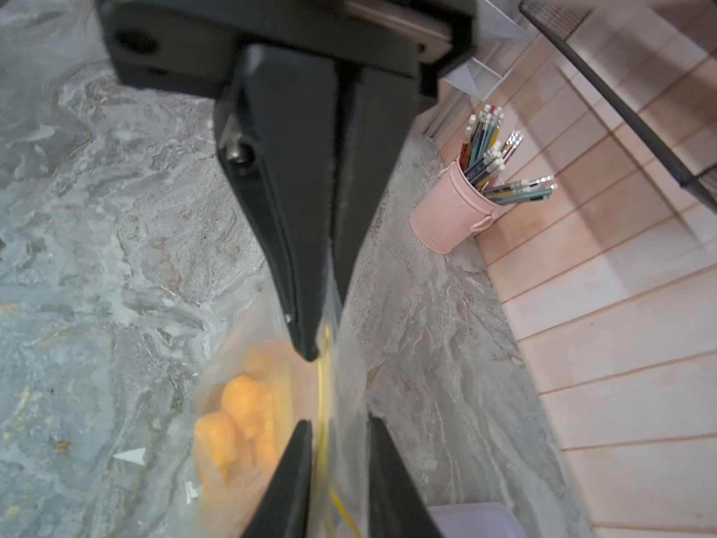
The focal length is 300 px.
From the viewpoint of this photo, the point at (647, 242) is 39 centimetres away.
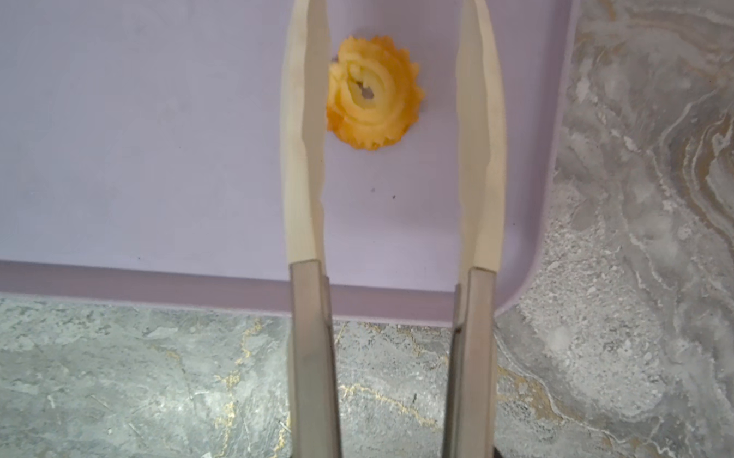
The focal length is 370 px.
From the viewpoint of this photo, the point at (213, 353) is 17 centimetres away.
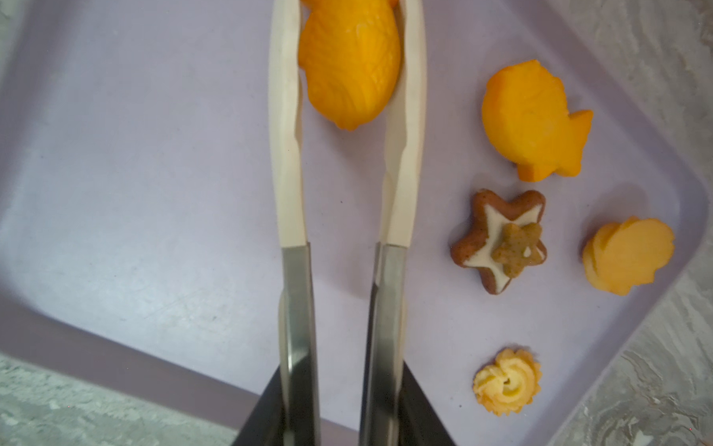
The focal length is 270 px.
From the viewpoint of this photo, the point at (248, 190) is 11 centimetres away.
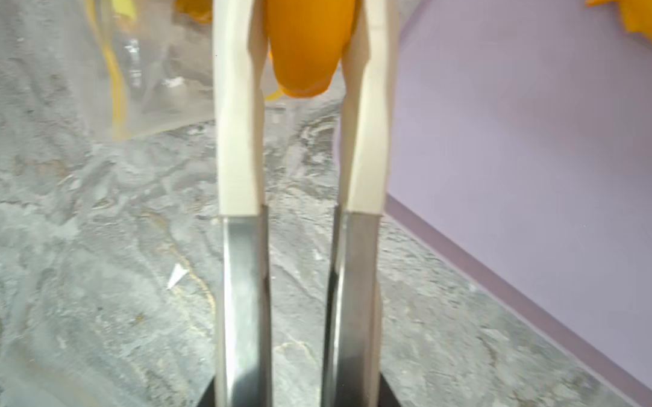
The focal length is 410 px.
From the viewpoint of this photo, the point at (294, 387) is 27 centimetres away.
